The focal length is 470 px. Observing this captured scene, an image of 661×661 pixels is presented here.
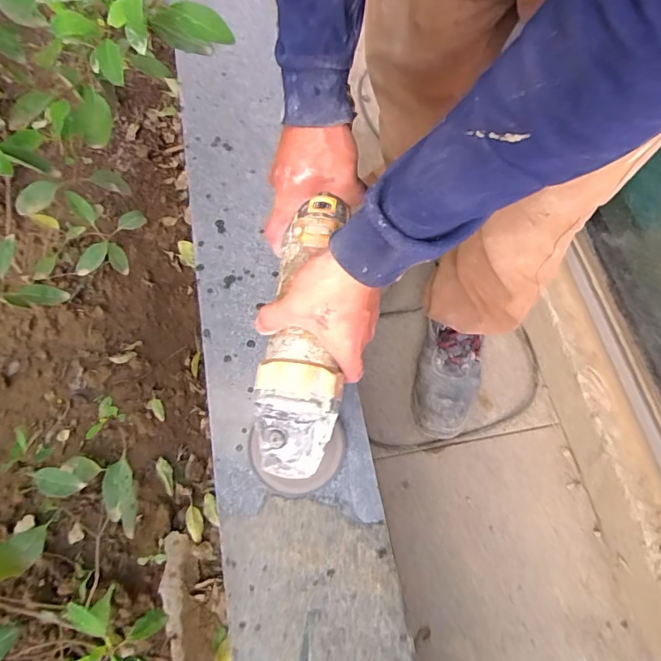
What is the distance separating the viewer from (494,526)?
2.555 feet

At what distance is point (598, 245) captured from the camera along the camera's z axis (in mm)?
753

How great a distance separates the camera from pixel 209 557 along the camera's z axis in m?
0.508

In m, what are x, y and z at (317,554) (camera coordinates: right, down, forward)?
(-0.012, 0.200, 0.421)

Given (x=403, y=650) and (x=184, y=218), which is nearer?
(x=403, y=650)

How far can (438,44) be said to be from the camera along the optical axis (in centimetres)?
53.0

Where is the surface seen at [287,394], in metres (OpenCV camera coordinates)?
(-0.034, 0.050, 0.371)

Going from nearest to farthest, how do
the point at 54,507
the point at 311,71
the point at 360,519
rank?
the point at 311,71, the point at 360,519, the point at 54,507

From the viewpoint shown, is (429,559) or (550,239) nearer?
(550,239)

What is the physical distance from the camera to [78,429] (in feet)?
1.822

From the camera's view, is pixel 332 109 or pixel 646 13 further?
pixel 332 109

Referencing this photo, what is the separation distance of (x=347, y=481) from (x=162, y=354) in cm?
30.6

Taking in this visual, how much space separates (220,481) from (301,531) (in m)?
0.089

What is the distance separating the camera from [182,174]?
72.2 cm

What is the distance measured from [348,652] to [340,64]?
0.477m

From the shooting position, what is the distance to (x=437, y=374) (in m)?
0.825

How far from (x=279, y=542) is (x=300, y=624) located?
6.7 centimetres

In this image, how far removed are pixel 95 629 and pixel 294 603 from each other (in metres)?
0.173

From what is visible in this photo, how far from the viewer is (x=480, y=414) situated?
34.07 inches

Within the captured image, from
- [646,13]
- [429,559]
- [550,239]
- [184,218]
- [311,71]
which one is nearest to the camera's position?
[646,13]

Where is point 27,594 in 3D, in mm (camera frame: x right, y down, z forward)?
(-290, 253, 450)

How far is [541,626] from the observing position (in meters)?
0.722

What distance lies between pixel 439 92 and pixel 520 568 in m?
0.731
